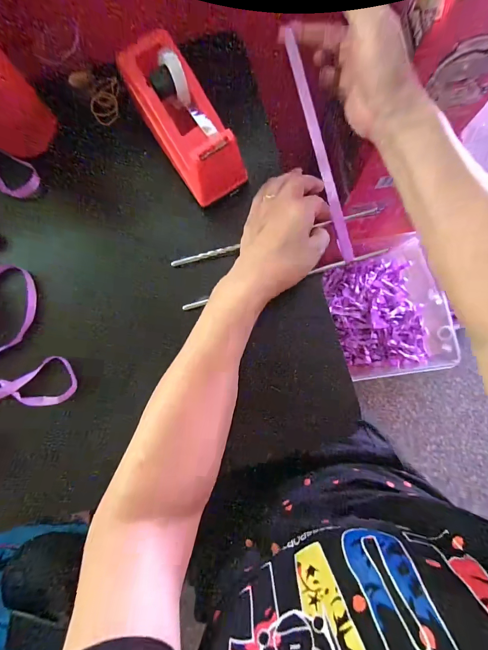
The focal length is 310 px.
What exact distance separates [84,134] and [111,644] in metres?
0.49

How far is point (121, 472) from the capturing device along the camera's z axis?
24.9 cm

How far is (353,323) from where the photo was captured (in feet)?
2.39

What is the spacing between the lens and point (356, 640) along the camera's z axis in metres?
0.20

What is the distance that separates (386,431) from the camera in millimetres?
1033

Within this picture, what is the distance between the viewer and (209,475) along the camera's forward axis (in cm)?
26.7

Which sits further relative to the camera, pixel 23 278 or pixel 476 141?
pixel 476 141

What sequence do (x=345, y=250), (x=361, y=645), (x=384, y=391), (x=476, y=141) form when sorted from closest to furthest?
(x=361, y=645)
(x=345, y=250)
(x=384, y=391)
(x=476, y=141)

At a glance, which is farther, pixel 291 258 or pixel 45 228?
pixel 45 228

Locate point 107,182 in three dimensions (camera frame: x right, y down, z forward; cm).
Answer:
(-18.1, -18.9, 41.1)

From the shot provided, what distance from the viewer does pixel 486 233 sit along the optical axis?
0.25m

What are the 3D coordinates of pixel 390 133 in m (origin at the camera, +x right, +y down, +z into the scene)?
(0.133, -0.174, 0.281)

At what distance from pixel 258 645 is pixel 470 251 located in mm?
343

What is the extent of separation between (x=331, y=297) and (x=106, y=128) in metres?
0.55

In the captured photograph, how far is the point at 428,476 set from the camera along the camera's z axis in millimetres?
1010

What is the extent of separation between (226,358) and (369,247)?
63.4 centimetres

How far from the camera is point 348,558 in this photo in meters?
0.23

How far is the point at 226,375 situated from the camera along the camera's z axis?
0.27m

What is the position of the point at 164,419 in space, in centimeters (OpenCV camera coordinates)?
(-6.6, 7.8, 25.1)

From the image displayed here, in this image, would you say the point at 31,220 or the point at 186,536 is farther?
the point at 31,220

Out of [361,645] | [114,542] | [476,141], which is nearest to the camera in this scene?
[361,645]

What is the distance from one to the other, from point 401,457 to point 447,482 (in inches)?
5.81

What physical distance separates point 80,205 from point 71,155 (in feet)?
0.19
